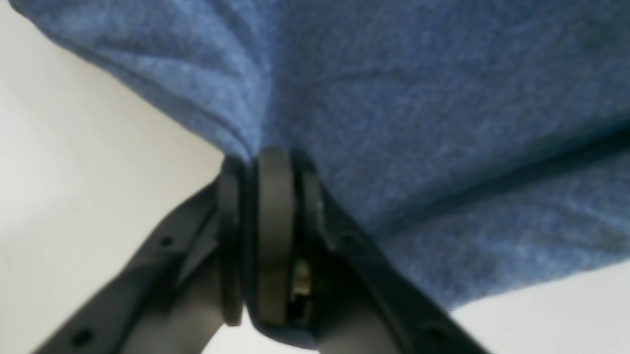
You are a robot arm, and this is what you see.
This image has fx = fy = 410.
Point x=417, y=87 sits 0.15m from the camera.
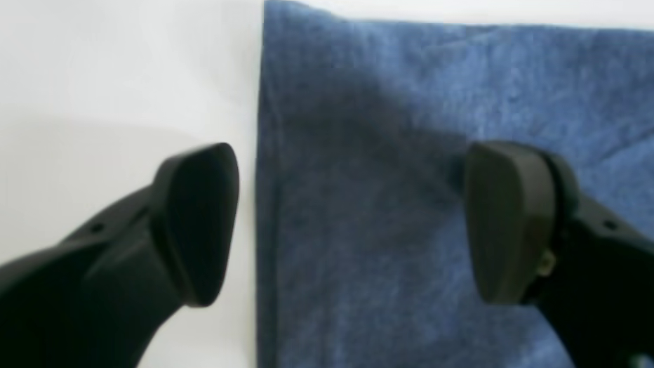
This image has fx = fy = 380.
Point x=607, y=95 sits 0.13m from the camera.
